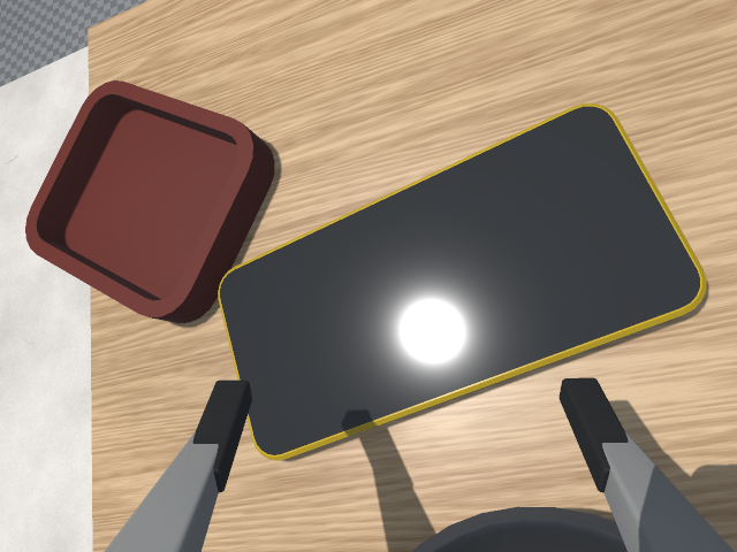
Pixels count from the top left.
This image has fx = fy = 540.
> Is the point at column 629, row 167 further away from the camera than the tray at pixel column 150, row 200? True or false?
False
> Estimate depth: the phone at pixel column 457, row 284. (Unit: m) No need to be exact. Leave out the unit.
0.18
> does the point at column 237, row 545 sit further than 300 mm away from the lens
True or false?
False
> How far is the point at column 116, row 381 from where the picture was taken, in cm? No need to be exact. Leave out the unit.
23
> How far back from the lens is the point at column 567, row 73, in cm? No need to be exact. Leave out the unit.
19
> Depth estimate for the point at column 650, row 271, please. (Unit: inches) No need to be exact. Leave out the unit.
6
